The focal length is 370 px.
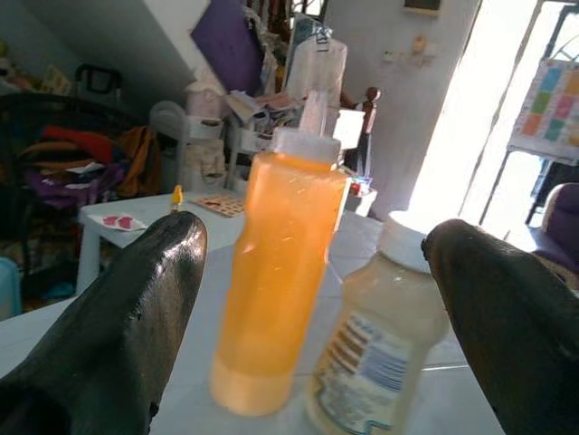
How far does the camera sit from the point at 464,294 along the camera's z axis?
0.082 meters

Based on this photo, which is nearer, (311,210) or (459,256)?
(459,256)

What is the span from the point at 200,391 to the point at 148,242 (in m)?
0.178

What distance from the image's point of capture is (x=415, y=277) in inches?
6.93

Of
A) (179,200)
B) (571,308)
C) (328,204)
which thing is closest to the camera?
(571,308)

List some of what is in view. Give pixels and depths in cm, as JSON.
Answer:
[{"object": "tall orange bottle", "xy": [276, 282], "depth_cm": 20.1}, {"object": "shorter cream jar", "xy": [380, 344], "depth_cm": 18.5}]

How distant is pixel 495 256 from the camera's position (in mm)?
76

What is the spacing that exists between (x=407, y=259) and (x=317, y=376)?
95 mm

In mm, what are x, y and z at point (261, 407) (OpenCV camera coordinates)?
(-16, 112, 213)

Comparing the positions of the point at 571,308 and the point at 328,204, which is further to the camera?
the point at 328,204

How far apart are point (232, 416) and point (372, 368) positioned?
8.7cm

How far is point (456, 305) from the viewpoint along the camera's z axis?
0.086 metres

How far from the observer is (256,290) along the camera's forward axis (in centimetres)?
20.5

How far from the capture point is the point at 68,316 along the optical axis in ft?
0.200

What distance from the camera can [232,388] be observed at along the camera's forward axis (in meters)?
0.215

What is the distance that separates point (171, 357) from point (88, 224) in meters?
1.180

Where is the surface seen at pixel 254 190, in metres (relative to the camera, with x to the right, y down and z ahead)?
(-0.019, -0.013, 0.206)

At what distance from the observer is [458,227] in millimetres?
93
